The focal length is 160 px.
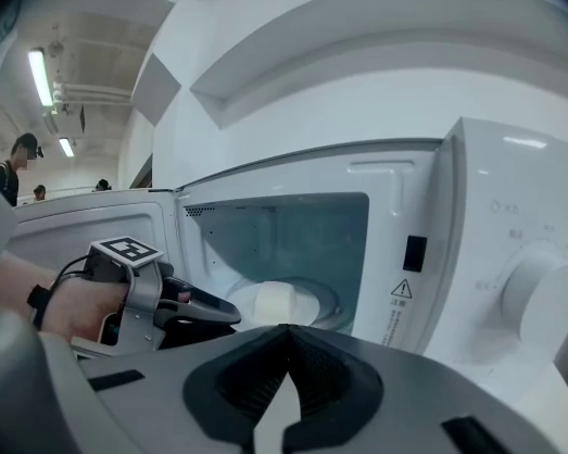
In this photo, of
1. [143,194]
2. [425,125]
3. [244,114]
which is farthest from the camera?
[244,114]

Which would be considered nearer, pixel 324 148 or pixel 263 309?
pixel 324 148

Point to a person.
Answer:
(8, 164)

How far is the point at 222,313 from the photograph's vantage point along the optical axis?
6.96 inches

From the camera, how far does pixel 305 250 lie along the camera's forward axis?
414 mm

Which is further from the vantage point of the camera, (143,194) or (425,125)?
(425,125)

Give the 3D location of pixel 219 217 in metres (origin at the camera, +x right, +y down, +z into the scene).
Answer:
(-0.131, -0.020, 0.327)

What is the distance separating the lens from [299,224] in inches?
16.64

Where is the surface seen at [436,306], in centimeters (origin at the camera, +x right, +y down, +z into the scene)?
(8.1, 4.1, 6.1)

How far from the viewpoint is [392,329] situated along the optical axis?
3.43 inches

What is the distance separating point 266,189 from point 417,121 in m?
0.375

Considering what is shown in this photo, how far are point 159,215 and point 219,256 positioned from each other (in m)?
0.152

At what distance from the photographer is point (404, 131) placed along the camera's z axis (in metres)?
0.279

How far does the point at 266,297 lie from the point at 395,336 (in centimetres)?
18.3

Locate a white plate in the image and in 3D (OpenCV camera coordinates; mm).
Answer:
(300, 303), at (24, 117, 234)

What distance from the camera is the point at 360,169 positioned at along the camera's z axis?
0.095 meters

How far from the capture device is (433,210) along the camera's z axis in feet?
0.226

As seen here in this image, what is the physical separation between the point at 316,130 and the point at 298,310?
421mm

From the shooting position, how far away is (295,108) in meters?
0.425
